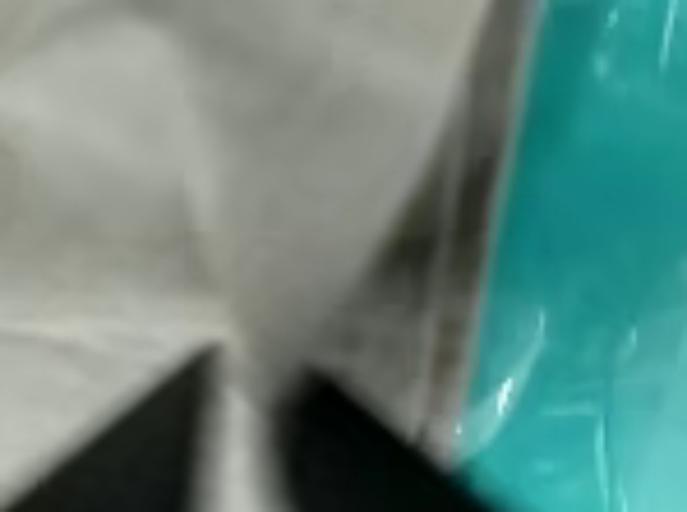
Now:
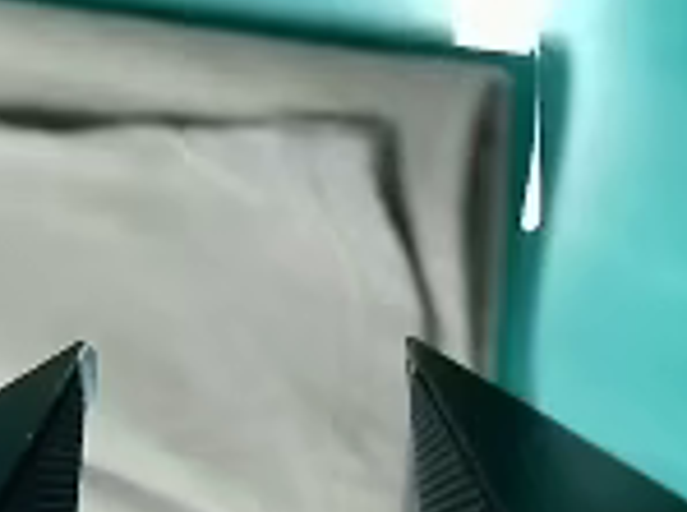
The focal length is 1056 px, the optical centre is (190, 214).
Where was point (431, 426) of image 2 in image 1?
on the gripper
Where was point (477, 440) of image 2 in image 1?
on the gripper
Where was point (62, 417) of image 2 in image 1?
on the gripper
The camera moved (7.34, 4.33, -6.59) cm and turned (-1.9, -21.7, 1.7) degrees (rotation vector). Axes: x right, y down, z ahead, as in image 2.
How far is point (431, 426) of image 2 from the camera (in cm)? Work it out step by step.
In image 1: it moves with the camera, so can't triangulate
Depth by eye ≈ 14.8 cm
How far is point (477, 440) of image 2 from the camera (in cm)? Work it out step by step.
In image 1: it moves with the camera, so can't triangulate
Depth by eye ≈ 12.8 cm
